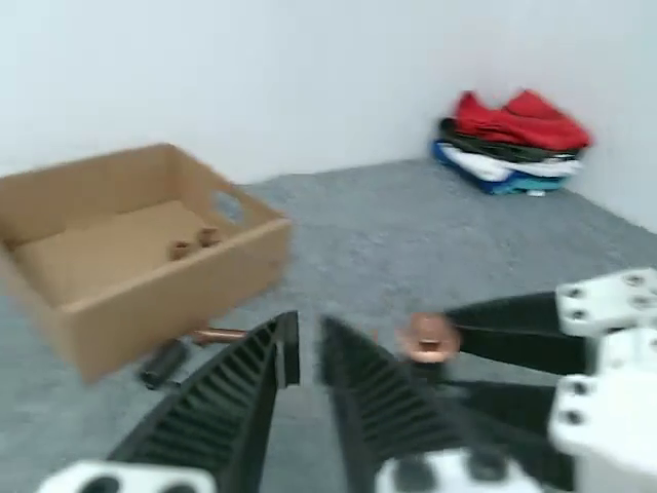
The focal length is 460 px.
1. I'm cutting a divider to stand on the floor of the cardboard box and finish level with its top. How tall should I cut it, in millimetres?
64mm
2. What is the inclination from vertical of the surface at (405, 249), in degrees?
90°
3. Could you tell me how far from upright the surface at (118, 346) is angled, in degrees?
0°
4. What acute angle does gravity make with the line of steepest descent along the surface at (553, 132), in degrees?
68°
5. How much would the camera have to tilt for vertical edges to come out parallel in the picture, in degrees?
34°
